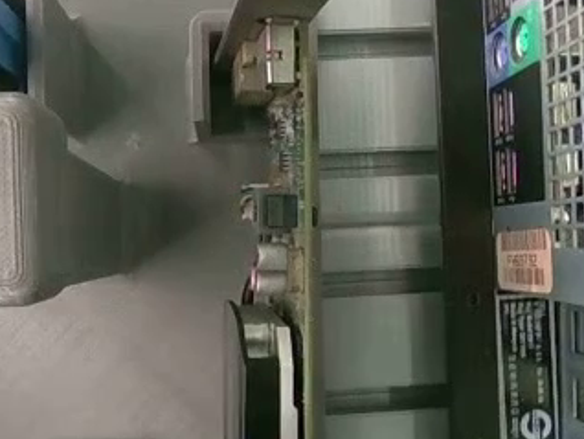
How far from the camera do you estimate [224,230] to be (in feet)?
0.78

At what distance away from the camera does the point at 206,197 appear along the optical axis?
0.24 m

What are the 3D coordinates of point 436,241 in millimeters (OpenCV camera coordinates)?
(49, 8, 247)

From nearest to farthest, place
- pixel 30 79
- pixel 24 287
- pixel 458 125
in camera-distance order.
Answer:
pixel 24 287, pixel 30 79, pixel 458 125

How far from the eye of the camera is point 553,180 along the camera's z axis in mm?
190

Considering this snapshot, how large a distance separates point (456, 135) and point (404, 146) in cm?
2.1

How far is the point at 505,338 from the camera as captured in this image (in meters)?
0.23

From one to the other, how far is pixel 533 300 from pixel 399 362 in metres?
0.05

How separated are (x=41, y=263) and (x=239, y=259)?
141 mm

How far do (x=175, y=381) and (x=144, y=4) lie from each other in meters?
0.12

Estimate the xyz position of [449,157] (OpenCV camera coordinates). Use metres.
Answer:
(0.049, -0.019, 0.232)

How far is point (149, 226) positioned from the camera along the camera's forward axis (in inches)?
9.24

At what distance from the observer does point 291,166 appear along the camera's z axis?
6.82 inches

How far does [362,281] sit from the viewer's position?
24.6 cm

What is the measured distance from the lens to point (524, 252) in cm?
20.8

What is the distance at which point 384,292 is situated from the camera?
24.6 centimetres

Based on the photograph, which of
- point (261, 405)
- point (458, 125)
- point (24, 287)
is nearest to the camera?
point (24, 287)

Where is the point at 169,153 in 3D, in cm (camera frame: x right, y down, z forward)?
(-4.0, -2.1, 23.6)

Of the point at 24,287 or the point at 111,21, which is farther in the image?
the point at 111,21

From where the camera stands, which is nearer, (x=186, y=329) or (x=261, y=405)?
(x=261, y=405)

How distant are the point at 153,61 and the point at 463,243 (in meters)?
0.12

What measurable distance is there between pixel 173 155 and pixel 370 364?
0.10 metres

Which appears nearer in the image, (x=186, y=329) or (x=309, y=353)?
(x=309, y=353)
